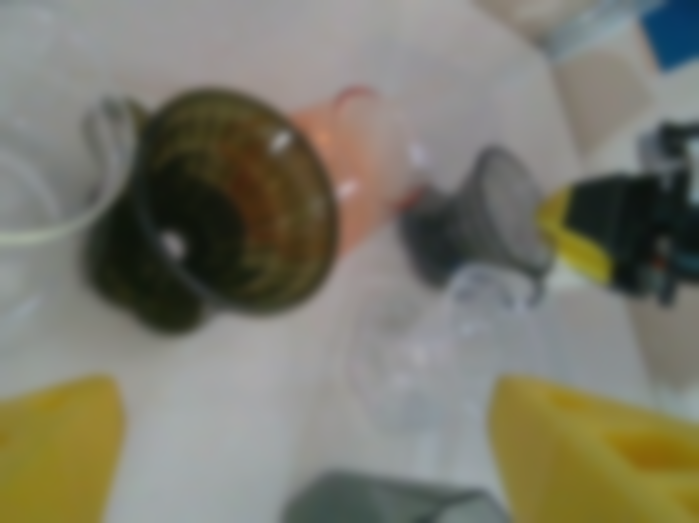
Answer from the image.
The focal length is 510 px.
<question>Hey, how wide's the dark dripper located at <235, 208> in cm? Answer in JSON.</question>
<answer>{"estimate_cm": 12.0}</answer>
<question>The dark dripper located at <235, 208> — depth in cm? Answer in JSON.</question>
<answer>{"estimate_cm": 27.6}</answer>
